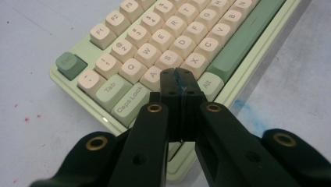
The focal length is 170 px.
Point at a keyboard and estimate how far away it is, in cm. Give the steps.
Location: (156, 43)
Edge pixels: (56, 84), (283, 26)
Apparent size = √((283 − 56)² + (84 − 26)²) = 234 px
Physical size ≈ 20.3 cm
Depth = focal length × physical size ÷ apparent size = 170 × 20.3 ÷ 234 = 14.7 cm
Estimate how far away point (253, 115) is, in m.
0.137
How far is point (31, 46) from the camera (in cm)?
20.8
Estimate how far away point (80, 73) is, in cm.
14.2
